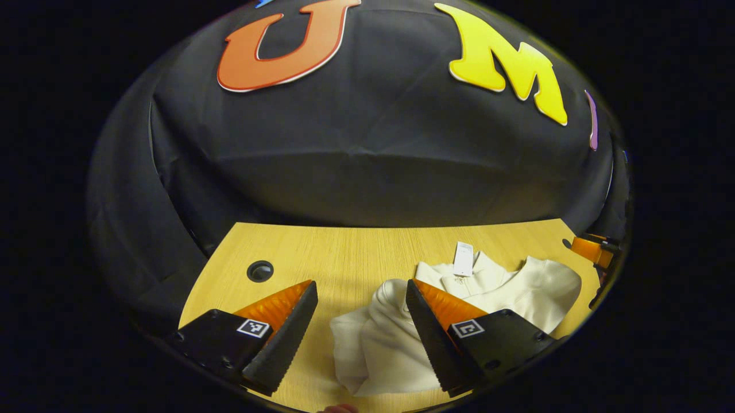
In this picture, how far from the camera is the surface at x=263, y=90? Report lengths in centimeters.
Depth: 23.1 cm.
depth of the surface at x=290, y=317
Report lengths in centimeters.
Roughly 8.3 cm from the viewpoint.
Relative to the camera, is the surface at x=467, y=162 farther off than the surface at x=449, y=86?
Yes
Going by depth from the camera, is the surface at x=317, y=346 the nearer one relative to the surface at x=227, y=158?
Yes
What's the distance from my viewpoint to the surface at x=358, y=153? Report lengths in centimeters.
Approximately 31.4 cm.
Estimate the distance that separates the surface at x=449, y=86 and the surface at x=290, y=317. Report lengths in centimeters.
39.9 cm
